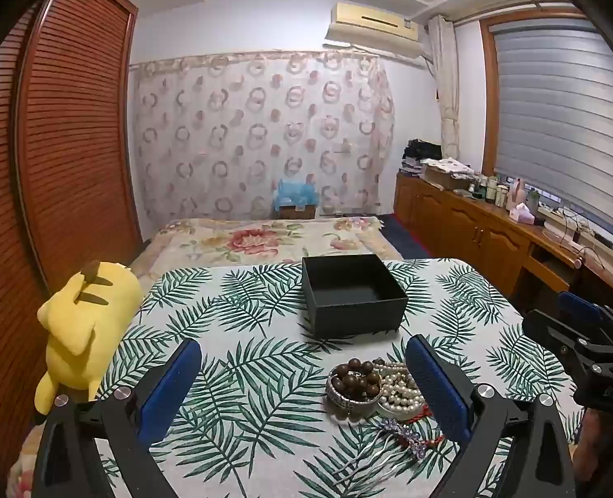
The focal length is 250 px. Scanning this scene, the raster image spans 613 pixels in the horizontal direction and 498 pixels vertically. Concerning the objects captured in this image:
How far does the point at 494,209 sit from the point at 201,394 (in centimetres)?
177.5

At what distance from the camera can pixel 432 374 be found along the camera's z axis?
7.8 centimetres

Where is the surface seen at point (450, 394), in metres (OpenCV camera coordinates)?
(0.048, 0.047, 0.063)

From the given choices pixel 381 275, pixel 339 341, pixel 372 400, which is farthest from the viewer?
pixel 381 275

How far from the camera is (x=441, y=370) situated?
0.075 metres

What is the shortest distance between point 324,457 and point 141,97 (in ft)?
8.286

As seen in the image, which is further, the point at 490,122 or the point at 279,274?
the point at 490,122

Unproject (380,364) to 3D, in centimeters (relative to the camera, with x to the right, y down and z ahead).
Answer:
(9.0, 13.8, 27.2)

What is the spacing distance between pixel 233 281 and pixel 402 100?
237.7cm

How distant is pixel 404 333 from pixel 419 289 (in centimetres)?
13.0

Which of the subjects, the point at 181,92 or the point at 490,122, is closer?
the point at 490,122

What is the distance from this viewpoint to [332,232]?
1.420m

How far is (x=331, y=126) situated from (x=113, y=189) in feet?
5.769

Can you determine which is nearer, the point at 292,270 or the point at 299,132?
the point at 292,270

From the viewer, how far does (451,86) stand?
5.334 feet

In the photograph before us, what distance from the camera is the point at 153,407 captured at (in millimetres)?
58

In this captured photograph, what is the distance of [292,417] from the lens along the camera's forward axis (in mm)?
215

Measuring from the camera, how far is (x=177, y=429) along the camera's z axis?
18.4 centimetres

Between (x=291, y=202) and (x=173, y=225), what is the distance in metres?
1.028

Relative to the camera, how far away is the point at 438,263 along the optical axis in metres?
0.516

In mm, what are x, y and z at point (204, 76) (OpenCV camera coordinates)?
(-839, -1467, 1632)

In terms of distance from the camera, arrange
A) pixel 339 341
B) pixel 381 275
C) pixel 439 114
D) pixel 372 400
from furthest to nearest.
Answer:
pixel 439 114 → pixel 381 275 → pixel 339 341 → pixel 372 400

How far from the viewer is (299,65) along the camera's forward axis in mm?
1744
